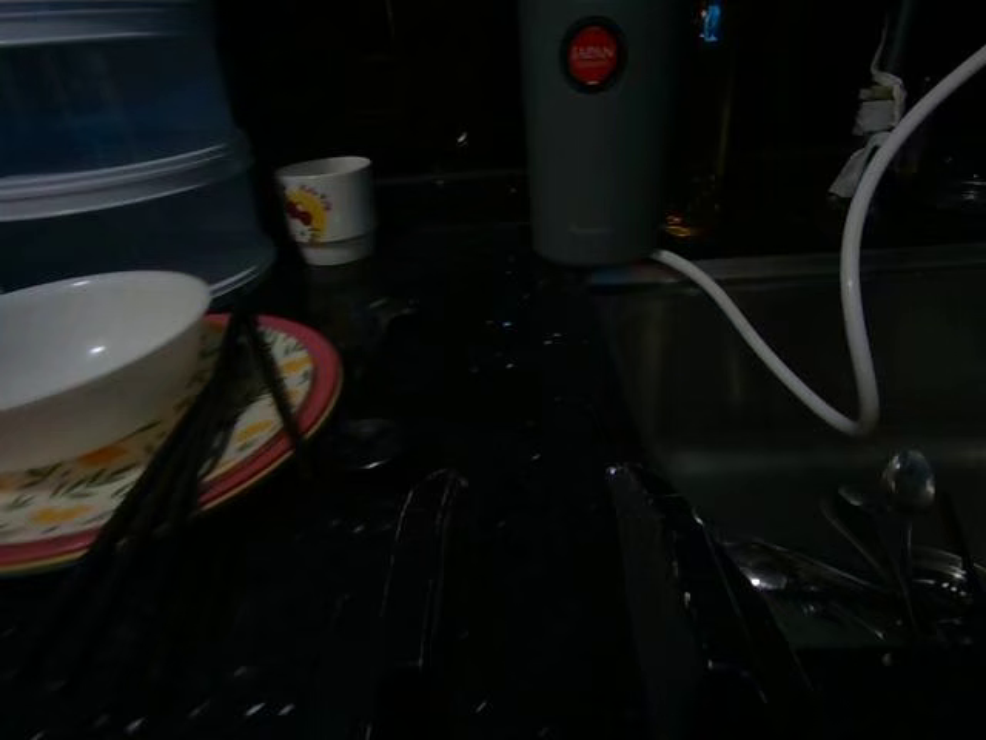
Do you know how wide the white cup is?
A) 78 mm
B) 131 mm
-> A
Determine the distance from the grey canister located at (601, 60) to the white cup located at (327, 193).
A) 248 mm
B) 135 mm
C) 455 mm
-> A
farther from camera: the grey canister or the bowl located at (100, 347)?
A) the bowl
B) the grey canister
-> B
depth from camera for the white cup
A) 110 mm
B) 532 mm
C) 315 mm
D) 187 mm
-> B
